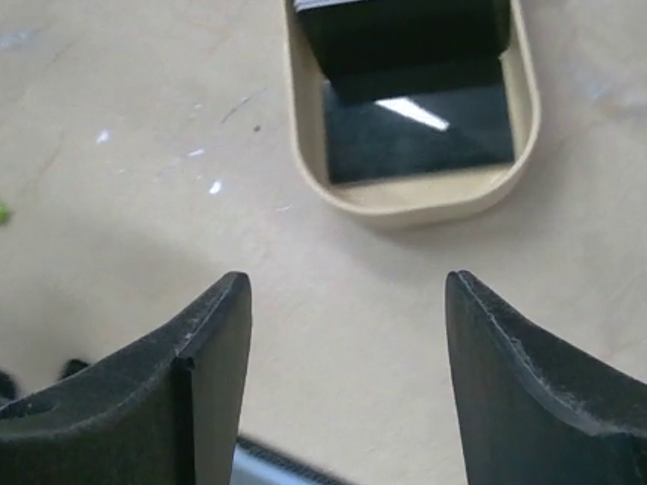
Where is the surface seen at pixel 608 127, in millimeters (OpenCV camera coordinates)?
(129, -52, 285)

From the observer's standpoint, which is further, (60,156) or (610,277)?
(60,156)

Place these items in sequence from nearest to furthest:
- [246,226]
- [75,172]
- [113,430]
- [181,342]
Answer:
[113,430] < [181,342] < [246,226] < [75,172]

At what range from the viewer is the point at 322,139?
12.08 inches

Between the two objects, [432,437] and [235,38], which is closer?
[432,437]

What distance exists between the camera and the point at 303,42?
0.973 ft

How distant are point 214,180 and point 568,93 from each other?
17.3 cm

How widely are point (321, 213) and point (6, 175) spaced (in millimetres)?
174

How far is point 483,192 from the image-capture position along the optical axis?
0.870 ft

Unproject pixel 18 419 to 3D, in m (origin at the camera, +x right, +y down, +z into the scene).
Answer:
(-0.031, 0.018, 0.069)

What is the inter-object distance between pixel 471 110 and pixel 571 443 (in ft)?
0.815

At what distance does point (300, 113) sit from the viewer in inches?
11.27

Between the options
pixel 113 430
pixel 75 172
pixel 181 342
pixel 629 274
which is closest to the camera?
pixel 113 430

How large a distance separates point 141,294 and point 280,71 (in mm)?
130

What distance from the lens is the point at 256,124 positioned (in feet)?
1.063

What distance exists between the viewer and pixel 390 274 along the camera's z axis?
29.6 cm

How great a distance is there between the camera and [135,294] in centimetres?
32.3

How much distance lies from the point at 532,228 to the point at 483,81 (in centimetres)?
7.1

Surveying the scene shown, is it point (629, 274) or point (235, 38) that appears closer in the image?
point (629, 274)

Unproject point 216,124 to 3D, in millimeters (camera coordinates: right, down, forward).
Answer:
(-54, -59, 329)

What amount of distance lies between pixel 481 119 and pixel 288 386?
150 mm

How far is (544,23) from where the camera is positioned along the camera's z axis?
300mm

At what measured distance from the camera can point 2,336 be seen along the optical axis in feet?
1.101
